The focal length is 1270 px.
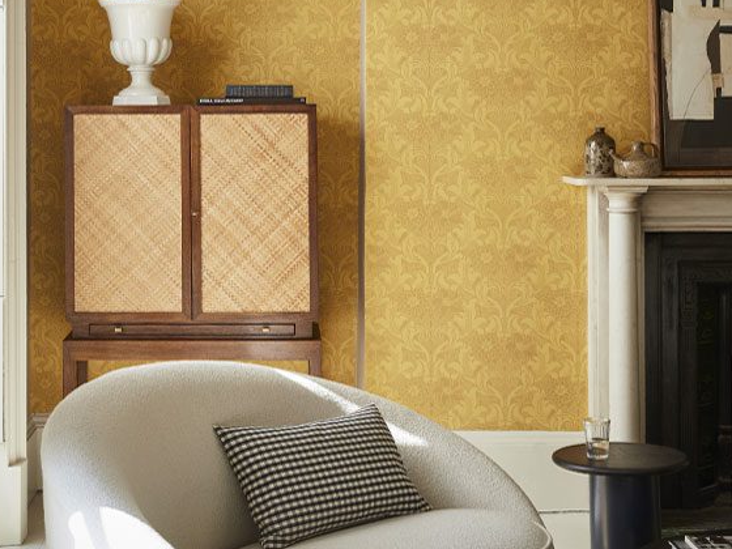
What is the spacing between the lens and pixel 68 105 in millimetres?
4569

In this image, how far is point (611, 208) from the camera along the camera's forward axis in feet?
15.5

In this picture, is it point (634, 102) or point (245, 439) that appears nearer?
point (245, 439)

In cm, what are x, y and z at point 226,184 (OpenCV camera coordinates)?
(-49, -32, 450)

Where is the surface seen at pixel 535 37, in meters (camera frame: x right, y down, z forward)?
(0.64, -0.90, 4.84)

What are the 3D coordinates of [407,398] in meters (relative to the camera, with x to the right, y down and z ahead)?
(0.16, 0.48, 4.95)

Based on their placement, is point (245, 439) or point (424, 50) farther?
point (424, 50)

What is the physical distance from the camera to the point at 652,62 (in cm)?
474

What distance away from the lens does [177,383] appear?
2936 mm

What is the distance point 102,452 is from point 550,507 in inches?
104

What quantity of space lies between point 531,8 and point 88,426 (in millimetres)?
2804

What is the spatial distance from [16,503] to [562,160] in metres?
2.35

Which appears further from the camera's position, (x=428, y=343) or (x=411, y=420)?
(x=428, y=343)

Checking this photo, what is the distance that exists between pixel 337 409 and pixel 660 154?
2117 mm

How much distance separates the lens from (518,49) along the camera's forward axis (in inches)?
191

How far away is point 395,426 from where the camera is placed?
3.25m

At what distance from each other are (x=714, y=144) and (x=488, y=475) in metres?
2.14

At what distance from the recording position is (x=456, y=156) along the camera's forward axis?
4870 mm

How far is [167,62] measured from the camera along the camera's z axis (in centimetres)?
491

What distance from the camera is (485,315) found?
193 inches

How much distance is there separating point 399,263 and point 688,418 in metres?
1.24
